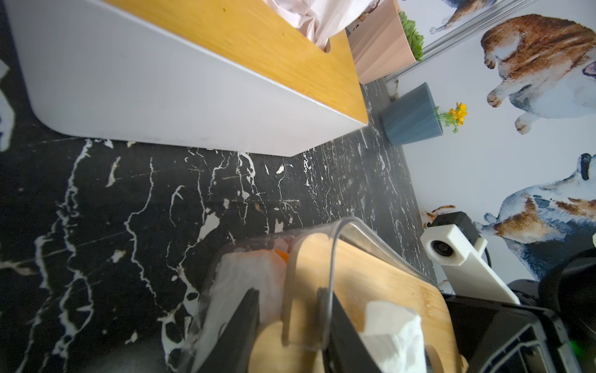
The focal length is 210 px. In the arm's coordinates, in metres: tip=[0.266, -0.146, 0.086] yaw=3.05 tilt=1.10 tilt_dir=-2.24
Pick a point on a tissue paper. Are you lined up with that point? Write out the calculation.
Tissue paper: at (319, 18)
Spot straight below the gripper: (291, 300)
Offset right in the picture ≈ 0.013 m
Offset up in the picture ≈ 0.177 m
Picture right, in the arm's axes = (cos(yaw), sin(yaw)) = (cos(3.05), sin(3.05)) = (-0.996, 0.091)
Picture up, in the arm's axes = (-sin(yaw), cos(yaw)) = (-0.091, -0.996)
Move = offset right · picture right + offset up · picture up = 0.013 · (-0.996, 0.091) + 0.177 · (-0.091, -0.996) = (-0.029, -0.175) m
New position = tip + move = (0.266, -0.146) + (-0.029, -0.175) = (0.237, -0.321) m
Length of the move = √((-0.029)² + (-0.175)²) = 0.177 m
Lined up (within 0.02 m)? 0.177 ≥ 0.02, so no
